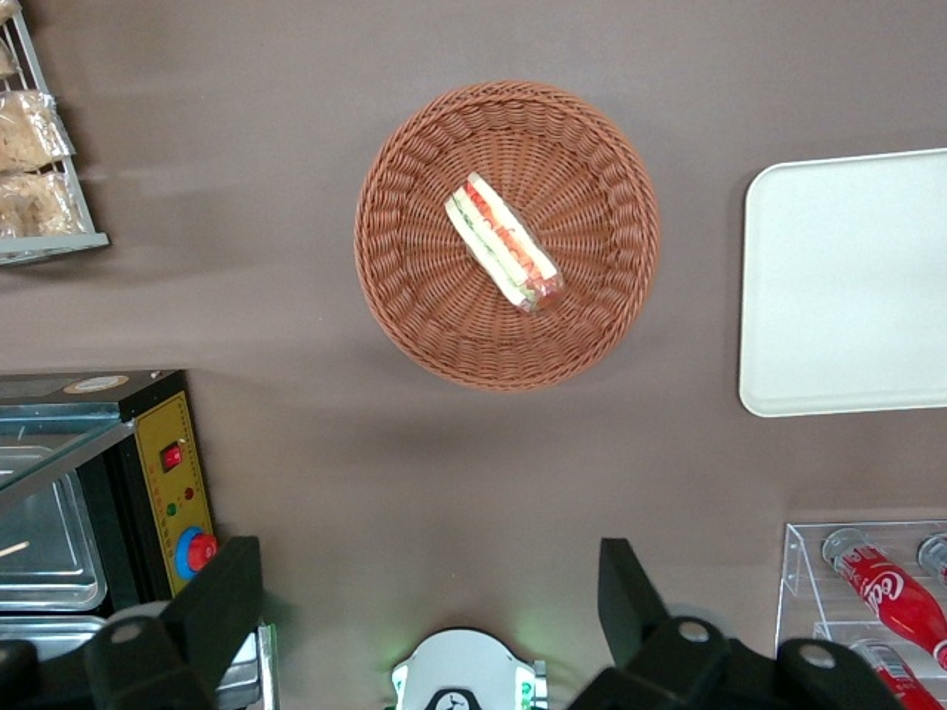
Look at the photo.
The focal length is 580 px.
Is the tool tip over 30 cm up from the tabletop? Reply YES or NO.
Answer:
YES
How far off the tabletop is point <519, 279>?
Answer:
12.5 cm
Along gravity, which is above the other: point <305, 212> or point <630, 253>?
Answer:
point <630, 253>
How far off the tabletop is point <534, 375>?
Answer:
4.9 cm
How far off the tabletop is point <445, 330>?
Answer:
1.6 cm
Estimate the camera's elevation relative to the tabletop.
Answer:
61.6 cm
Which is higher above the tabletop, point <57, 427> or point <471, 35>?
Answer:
point <57, 427>
